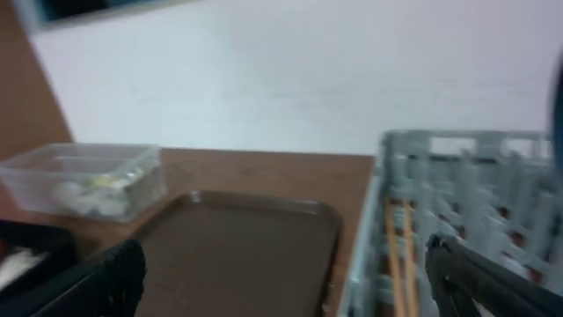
Check whether the distance from the camera to the point at (120, 27) exceeds 200 centimetres. Yes or no?
Answer: no
Check whether the distance from the camera to the point at (317, 221) exceeds 30 centimetres. Yes or no?
Answer: yes
Check whether the distance from the camera to the point at (475, 135) exceeds 18 centimetres. Yes or no?
Answer: yes
